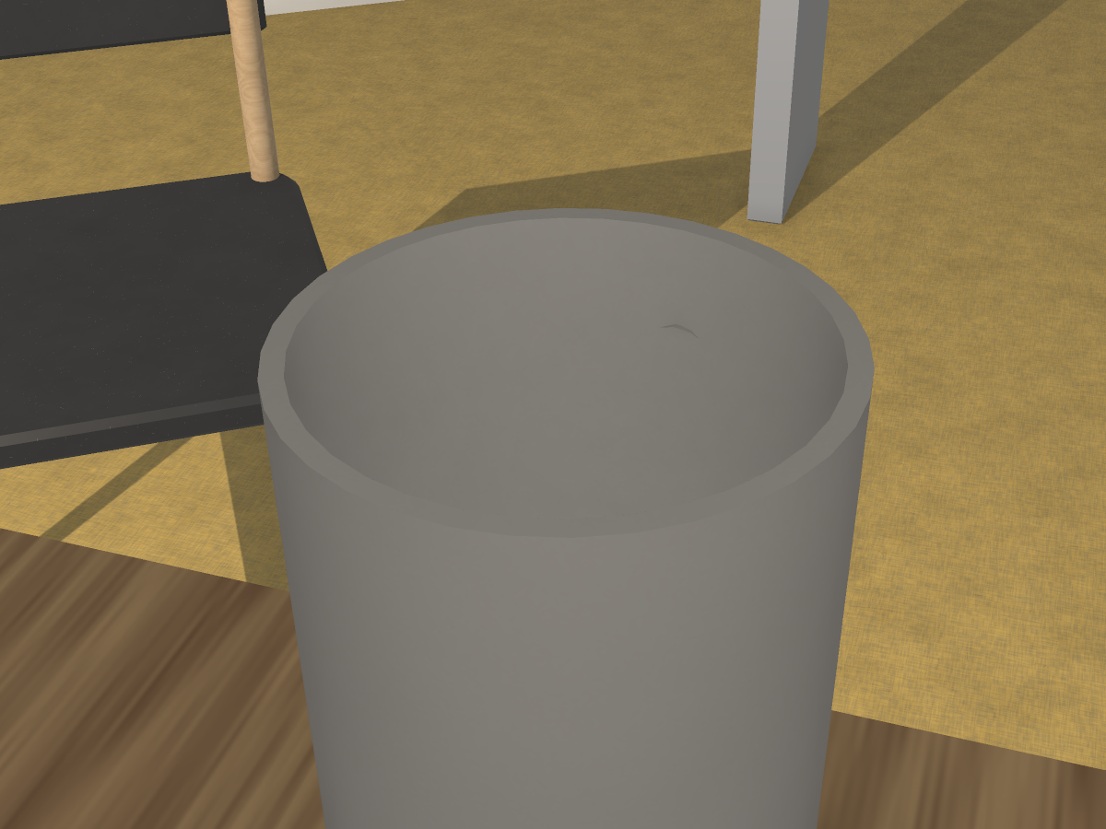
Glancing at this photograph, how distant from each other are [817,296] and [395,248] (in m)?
0.056

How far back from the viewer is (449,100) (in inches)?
110.98

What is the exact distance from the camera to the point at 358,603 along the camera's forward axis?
0.537 ft

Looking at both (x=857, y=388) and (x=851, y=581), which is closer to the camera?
(x=857, y=388)

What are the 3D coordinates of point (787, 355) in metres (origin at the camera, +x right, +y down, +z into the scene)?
(0.031, -0.008, 0.197)

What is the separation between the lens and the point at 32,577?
0.971ft

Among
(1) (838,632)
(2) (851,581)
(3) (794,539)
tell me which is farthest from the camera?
(2) (851,581)

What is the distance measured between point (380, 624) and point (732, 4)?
323.0 centimetres

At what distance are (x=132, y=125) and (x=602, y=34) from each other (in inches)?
38.40

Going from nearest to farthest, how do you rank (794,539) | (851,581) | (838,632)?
1. (794,539)
2. (838,632)
3. (851,581)

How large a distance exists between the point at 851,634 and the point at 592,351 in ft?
4.720

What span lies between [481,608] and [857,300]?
2.084 m

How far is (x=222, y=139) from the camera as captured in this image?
268.9cm

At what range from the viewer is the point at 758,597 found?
0.528 ft

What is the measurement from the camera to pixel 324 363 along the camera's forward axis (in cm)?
19.3

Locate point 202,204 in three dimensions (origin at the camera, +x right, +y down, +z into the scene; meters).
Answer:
(-0.338, -0.202, 1.442)

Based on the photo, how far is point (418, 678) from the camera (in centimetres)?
16.4

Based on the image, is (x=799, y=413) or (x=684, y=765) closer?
(x=684, y=765)

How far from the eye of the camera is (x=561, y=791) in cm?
16.9

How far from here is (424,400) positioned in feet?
0.701

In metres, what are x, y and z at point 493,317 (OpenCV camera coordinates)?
(-0.008, -0.014, 0.212)

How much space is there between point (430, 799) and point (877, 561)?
1.575m

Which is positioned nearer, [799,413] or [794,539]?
[794,539]
